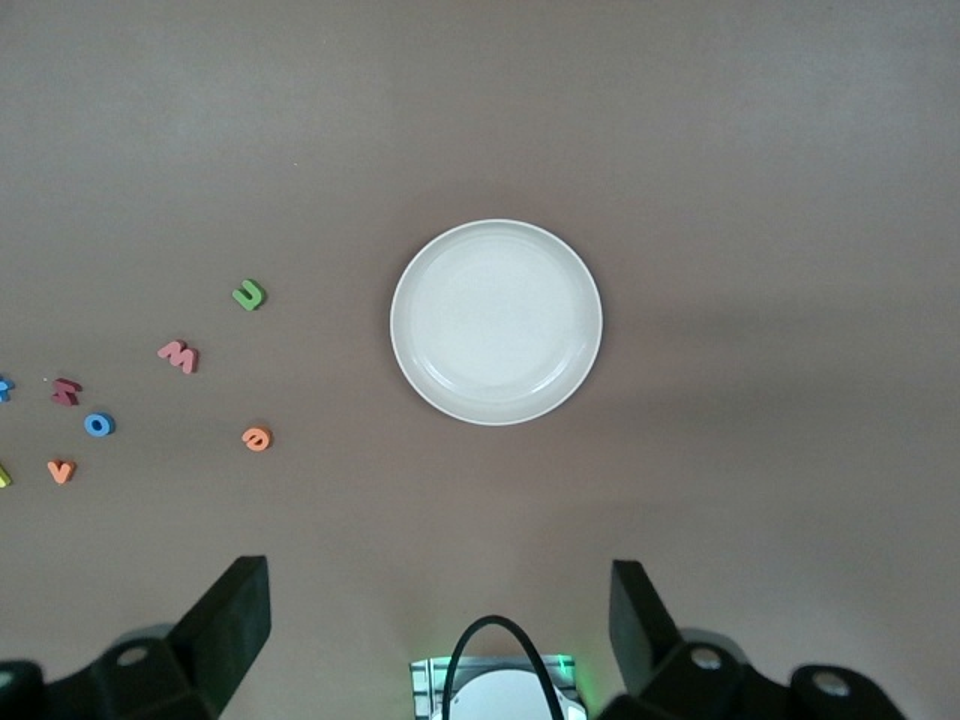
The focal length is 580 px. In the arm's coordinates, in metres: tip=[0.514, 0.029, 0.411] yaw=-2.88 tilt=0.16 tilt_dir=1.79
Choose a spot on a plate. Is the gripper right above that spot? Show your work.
Plate: pixel (495, 314)
Spot straight below the gripper: (470, 309)
Offset right in the picture ≈ 0.025 m
Offset up in the picture ≈ -0.005 m
Picture right, in the arm's axes = (cos(yaw), sin(yaw)) = (cos(-2.88), sin(-2.88)) = (-0.966, -0.259)
Picture up, in the arm's axes = (-sin(yaw), cos(yaw)) = (0.259, -0.966)
Move = offset right × picture right + offset up × picture up = 0.025 × (-0.966, -0.259) + (-0.005) × (0.259, -0.966) = (-0.025, -0.002) m
New position = tip + move = (0.514, 0.029) + (-0.025, -0.002) = (0.489, 0.027) m
Distance to move = √((-0.025)² + (-0.002)²) = 0.025 m
Lined up (within 0.02 m)? 0.025 ≥ 0.02, so no
